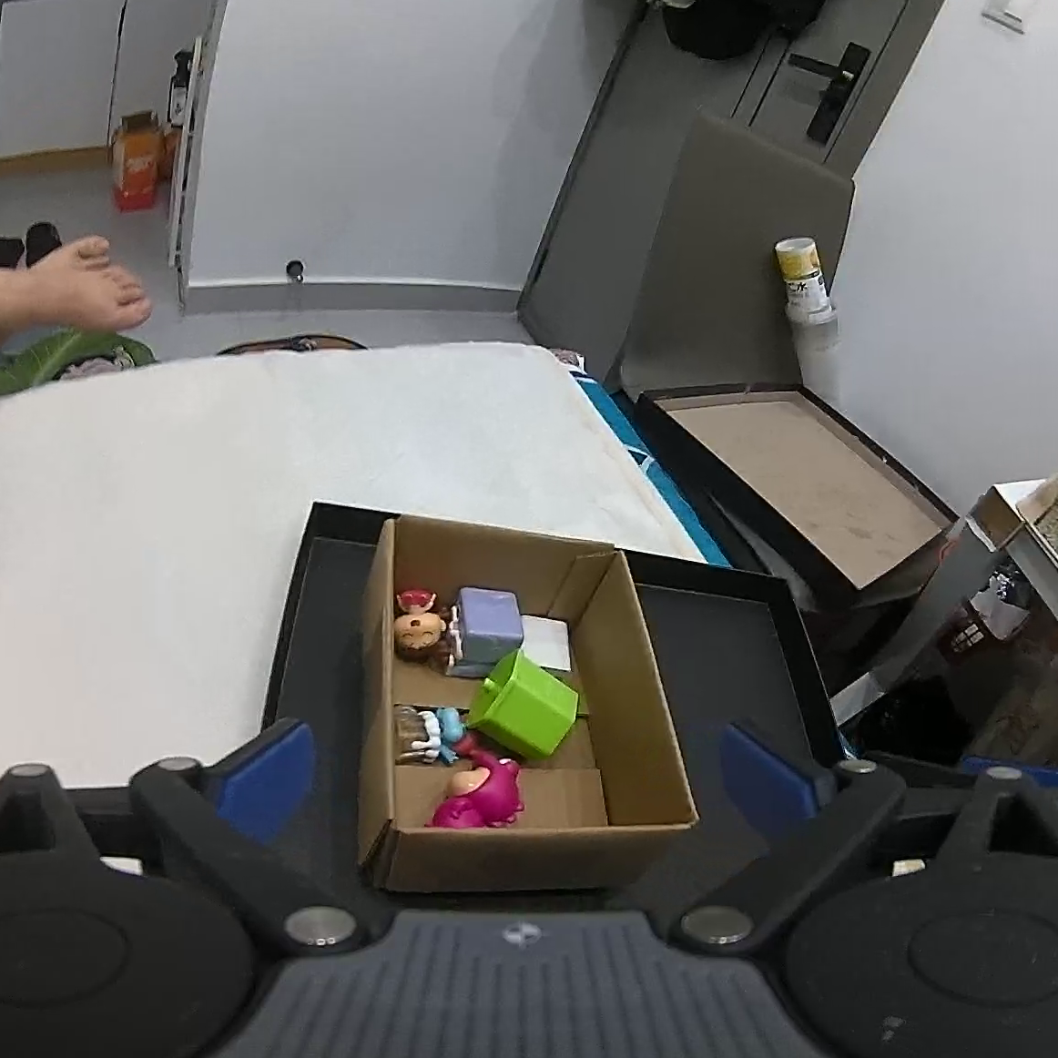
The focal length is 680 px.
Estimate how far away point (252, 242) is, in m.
1.365
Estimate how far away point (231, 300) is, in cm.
143.2
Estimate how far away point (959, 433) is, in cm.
84.3
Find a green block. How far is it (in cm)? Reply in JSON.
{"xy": [523, 707], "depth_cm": 38.7}
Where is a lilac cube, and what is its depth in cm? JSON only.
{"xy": [493, 634], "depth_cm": 42.5}
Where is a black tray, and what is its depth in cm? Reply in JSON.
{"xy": [731, 642], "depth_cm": 55.3}
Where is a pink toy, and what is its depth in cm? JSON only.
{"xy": [483, 798], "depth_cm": 35.2}
